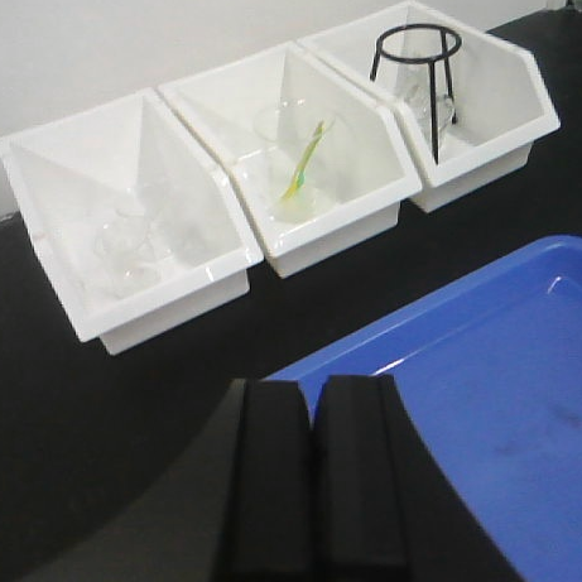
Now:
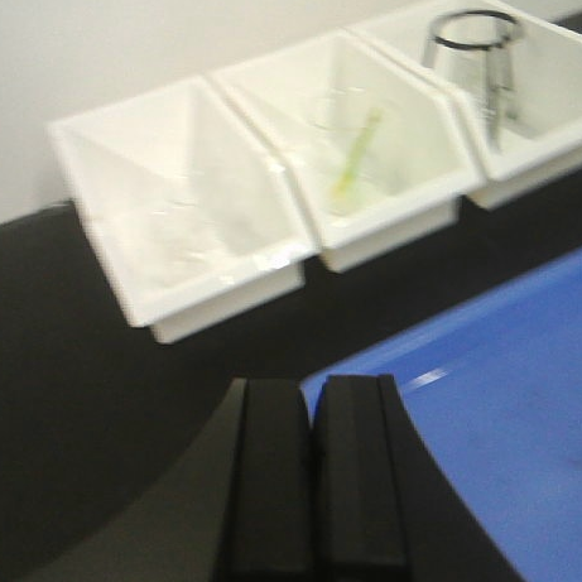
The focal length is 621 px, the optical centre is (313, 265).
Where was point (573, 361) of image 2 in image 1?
[507, 356]
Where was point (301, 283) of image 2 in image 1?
[249, 289]
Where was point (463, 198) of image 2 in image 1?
[405, 203]
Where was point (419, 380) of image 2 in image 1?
hidden
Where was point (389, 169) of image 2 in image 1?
[336, 177]
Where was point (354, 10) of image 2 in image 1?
[300, 22]
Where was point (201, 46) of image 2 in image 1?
[150, 59]
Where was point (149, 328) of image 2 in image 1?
[98, 340]
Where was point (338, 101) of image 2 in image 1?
[287, 111]
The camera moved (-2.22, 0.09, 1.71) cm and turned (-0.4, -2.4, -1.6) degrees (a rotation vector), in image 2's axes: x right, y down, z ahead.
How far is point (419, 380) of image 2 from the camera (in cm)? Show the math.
Match in image 1: hidden, so can't triangulate
Depth by eye ≈ 45.7 cm
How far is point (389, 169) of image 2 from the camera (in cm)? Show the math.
Match in image 1: (336, 177)
Lens distortion: small
Without the rotation = (336, 177) rotated by (0.4, 2.4, 1.6) degrees = (365, 173)
Parallax in x = 365 − 389 = -24 px
Pixels from centre = 365 − 313 = 52 px
Depth = (focal length × move right − pixels from centre × move ahead) ÷ parallax = (621 × (-2.22) − 52 × 1.71) ÷ (-24) = (-1378.62 − 88.92) ÷ (-24) = -1467.54 ÷ (-24) = 61.1 cm
